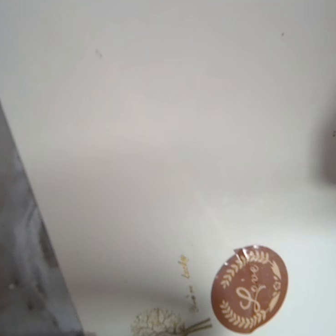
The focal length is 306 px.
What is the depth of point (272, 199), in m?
0.116
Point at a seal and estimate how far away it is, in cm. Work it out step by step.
Position in the image: (248, 288)
Edge pixels: (220, 323), (278, 255)
Apparent size = sqrt((278 - 220)^2 + (323 - 255)^2) = 89 px
Actual size ≈ 3.4 cm
Depth = focal length * actual size / apparent size = 306 * 3.4 / 89 = 11.7 cm
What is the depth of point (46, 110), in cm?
8.3
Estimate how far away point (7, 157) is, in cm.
7.9
